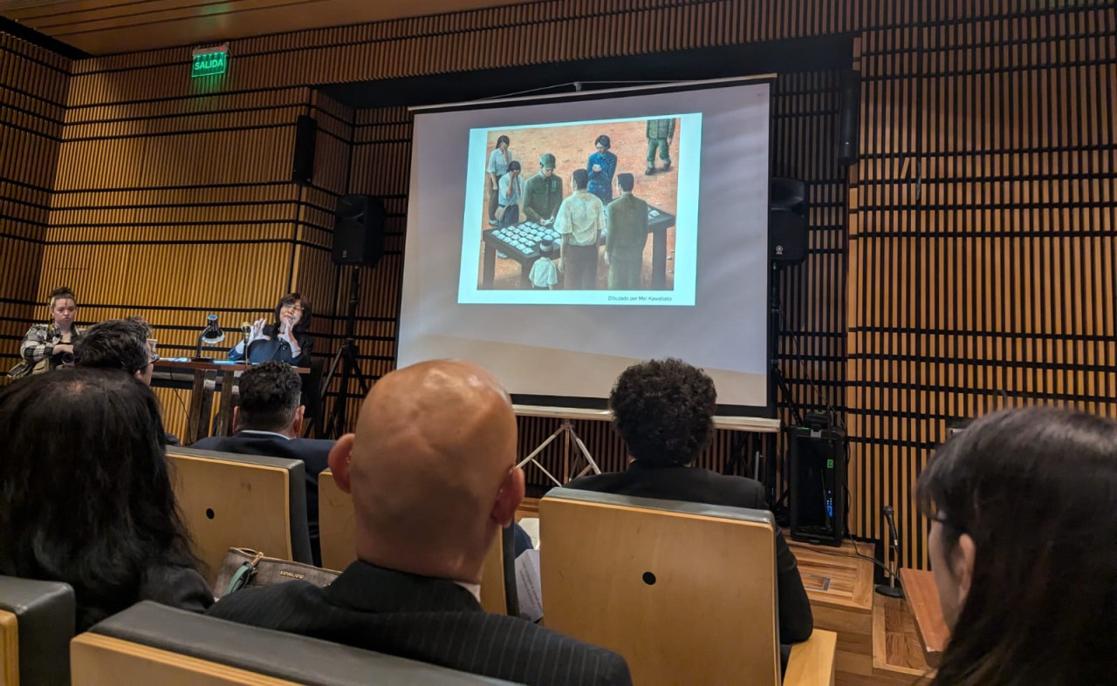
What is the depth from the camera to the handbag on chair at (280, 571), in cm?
126.8
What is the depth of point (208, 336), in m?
5.027
